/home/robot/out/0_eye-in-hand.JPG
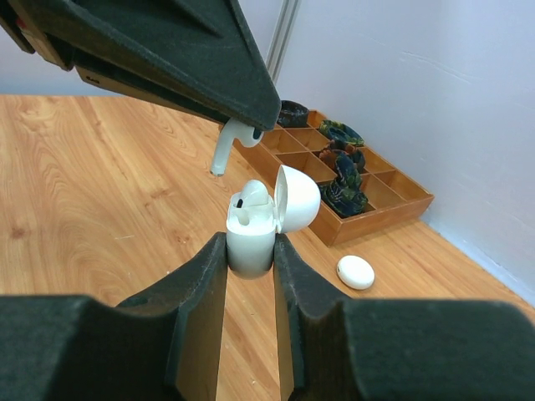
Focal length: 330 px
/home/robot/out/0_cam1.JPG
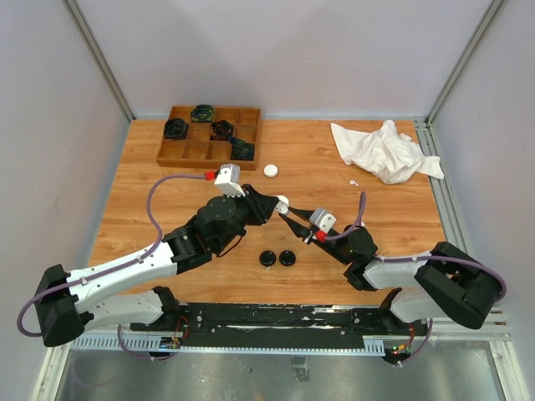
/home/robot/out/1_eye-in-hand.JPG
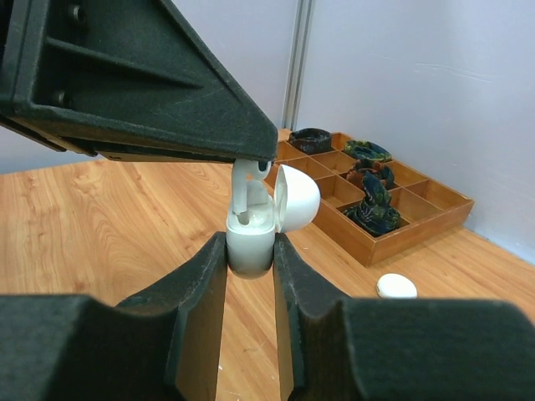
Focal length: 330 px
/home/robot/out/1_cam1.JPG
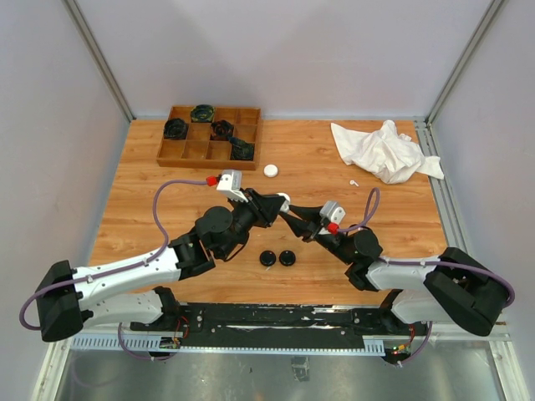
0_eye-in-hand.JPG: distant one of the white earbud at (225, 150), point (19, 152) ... point (19, 152)
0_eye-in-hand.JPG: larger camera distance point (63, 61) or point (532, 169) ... point (532, 169)
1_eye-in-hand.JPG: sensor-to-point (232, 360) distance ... 12.9 inches
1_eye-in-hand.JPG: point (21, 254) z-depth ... 16.6 inches
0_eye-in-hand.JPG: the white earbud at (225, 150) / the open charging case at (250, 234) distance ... 1.5 inches
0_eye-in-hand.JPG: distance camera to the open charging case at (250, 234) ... 4.9 inches
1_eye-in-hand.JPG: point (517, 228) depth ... 21.3 inches
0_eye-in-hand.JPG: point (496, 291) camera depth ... 19.6 inches
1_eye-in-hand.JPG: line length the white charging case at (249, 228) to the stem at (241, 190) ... 0.6 inches
